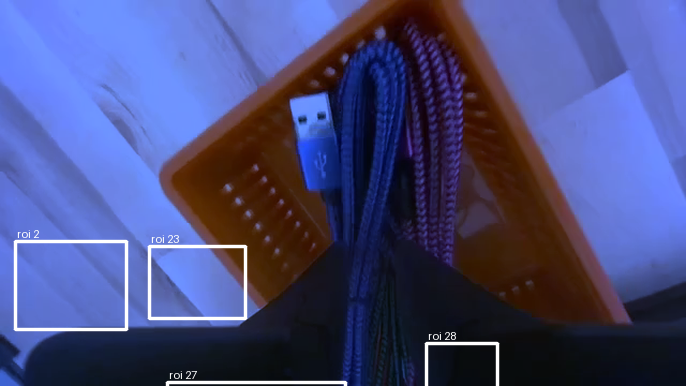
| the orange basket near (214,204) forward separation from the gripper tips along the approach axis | 31mm |
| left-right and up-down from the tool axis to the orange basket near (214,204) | 60mm left and 4mm up |
